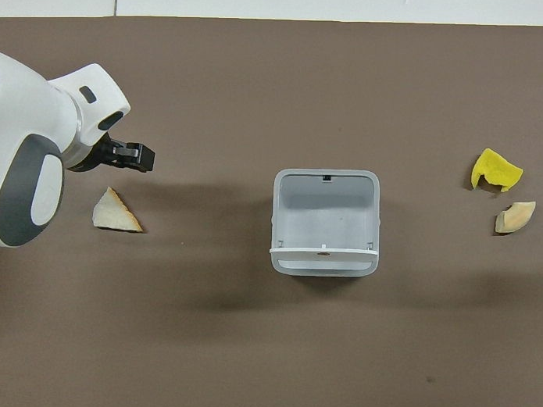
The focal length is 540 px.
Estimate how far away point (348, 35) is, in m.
0.931
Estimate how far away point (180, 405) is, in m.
0.842
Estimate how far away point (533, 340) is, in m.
0.858
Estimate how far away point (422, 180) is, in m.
0.893
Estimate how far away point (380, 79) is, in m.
0.923
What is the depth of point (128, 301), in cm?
85.8
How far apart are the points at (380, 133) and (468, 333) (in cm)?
35.9
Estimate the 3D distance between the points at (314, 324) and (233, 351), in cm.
13.5
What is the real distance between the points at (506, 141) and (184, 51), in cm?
57.2
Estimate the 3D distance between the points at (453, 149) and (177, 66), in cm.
49.3
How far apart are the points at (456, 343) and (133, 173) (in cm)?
59.8
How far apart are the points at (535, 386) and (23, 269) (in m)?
0.839
